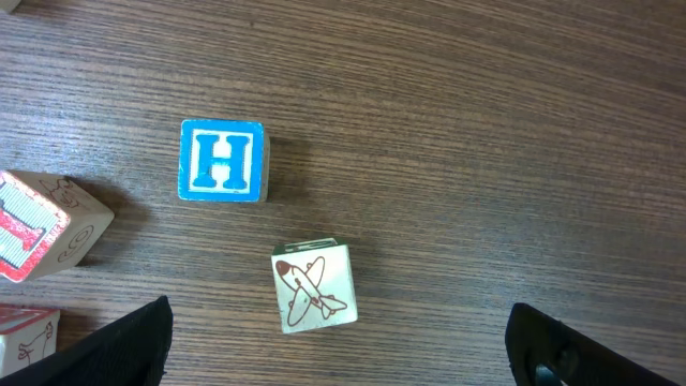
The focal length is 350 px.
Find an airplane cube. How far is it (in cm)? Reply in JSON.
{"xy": [311, 284], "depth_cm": 13.3}
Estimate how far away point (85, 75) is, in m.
0.153
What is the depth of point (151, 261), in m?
0.155
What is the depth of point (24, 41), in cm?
15.1
